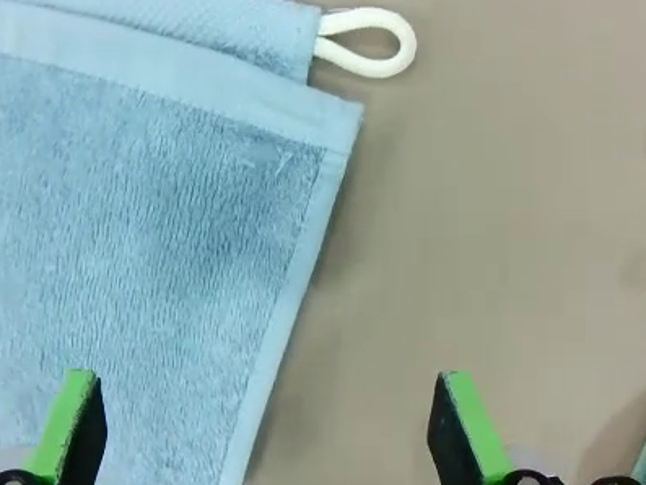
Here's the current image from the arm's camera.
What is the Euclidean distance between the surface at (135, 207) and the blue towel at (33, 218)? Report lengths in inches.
1.6 in

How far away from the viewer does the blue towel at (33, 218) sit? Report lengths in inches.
7.5 in

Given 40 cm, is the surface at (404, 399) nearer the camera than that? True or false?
true

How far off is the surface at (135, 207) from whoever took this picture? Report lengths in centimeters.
18.8 cm

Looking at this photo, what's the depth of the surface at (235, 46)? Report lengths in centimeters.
17.6 cm

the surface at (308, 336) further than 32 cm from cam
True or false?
false

